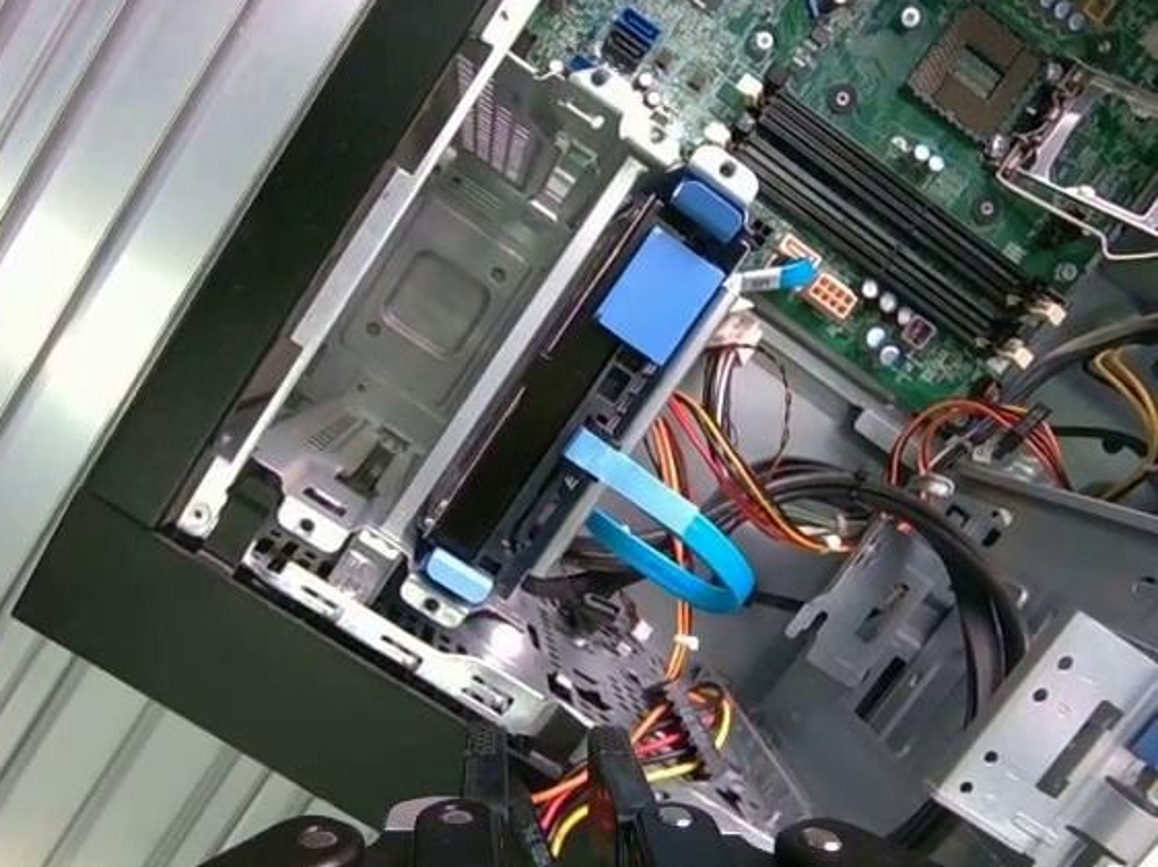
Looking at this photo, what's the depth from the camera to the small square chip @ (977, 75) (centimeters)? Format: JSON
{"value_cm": 31.9}
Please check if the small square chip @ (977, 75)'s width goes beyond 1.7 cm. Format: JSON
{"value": true}
